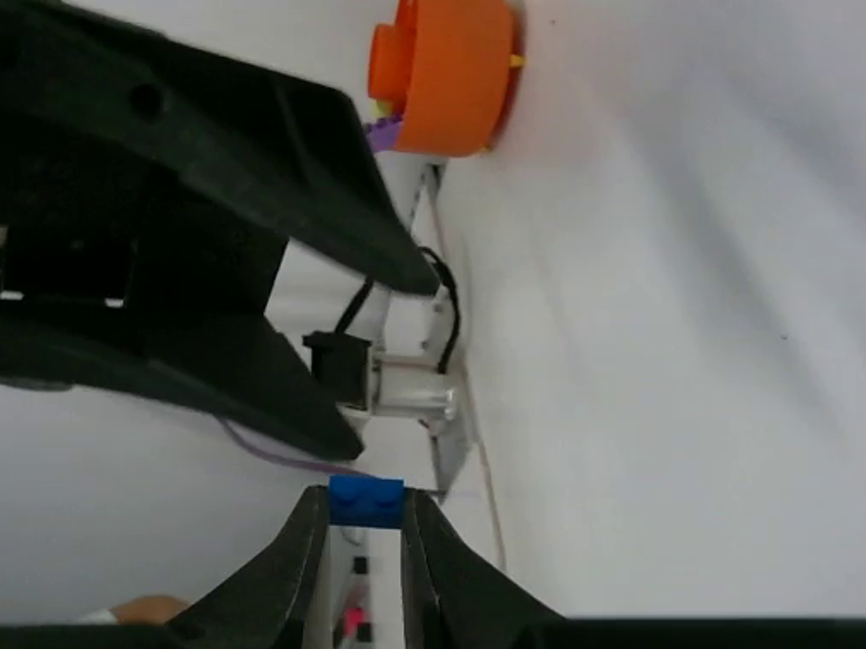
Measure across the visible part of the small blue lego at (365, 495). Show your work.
Physical span ~ 1.0 cm
Opposite edges: (364, 527), (367, 477)
Span in the image = sqrt((367 - 364)**2 + (527 - 477)**2) = 50 px
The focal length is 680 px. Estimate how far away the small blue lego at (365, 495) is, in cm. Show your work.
Distance from the camera = focal length * physical span / span in the image = 680 * 1.0 / 50 = 13.6 cm
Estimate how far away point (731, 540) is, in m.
0.29
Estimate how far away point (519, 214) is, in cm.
55.7
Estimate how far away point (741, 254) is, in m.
0.29
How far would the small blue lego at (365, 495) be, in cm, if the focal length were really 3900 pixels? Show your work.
Distance from the camera = focal length * physical span / span in the image = 3900 * 1.0 / 50 = 78.0 cm
